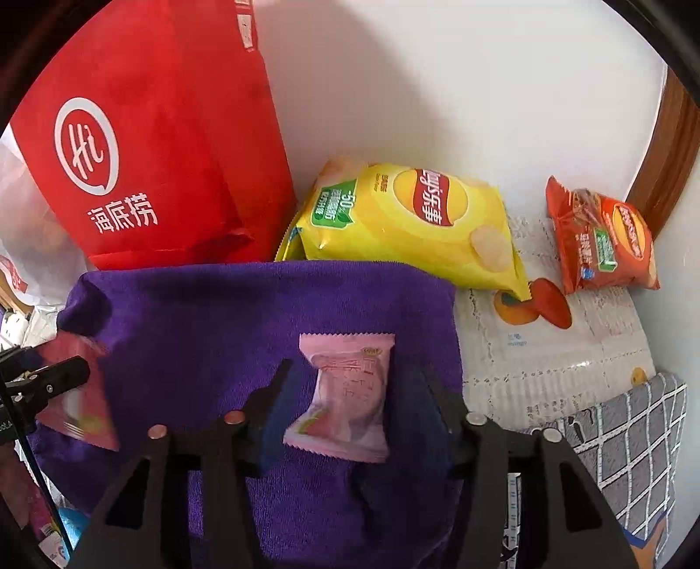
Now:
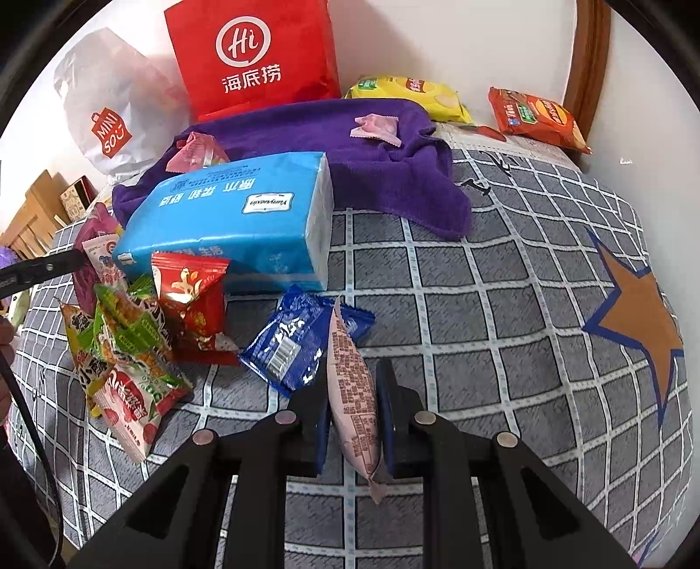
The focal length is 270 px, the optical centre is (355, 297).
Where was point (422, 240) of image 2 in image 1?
out of view
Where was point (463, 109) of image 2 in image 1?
[518, 264]
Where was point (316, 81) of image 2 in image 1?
[218, 231]
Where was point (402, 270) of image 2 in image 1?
out of view
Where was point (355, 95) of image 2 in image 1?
[307, 246]
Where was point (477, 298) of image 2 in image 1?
out of view
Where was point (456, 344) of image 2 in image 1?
out of view
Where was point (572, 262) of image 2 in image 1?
out of view
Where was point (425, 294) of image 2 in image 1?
out of view
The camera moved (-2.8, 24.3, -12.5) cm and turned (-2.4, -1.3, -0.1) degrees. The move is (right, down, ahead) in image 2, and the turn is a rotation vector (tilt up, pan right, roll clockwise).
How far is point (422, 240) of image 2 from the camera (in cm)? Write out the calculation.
Match in image 1: out of view, so can't triangulate
Depth by eye: about 18.8 cm
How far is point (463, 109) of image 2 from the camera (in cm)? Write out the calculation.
Match in image 1: (518, 264)
Lens distortion: too large to triangulate
Depth by eye: about 30.4 cm
